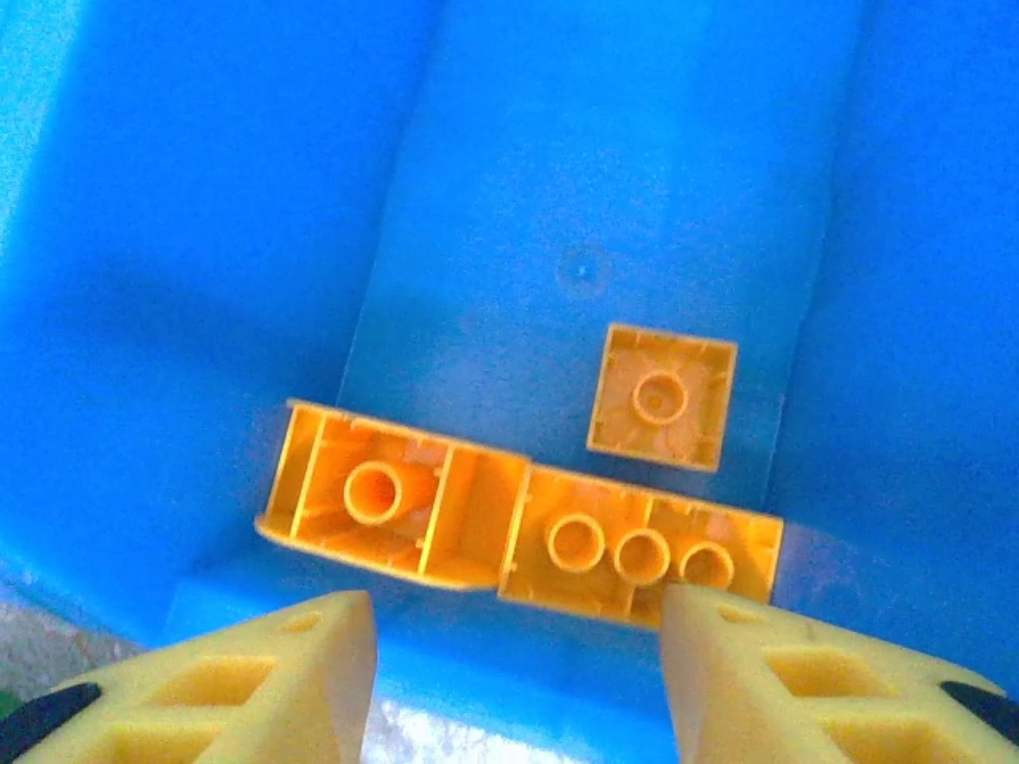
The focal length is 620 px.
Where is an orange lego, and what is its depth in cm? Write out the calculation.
Position in the image: (663, 382)
Opposite edges: (599, 386), (726, 408)
Apparent size = sqrt((726 - 599)**2 + (408 - 386)**2) = 129 px
Physical size ~ 3.1 cm
Depth = focal length * physical size / apparent size = 620 * 3.1 / 129 = 14.9 cm
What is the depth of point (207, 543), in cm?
14.1
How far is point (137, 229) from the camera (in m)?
0.11
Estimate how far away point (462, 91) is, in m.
0.19
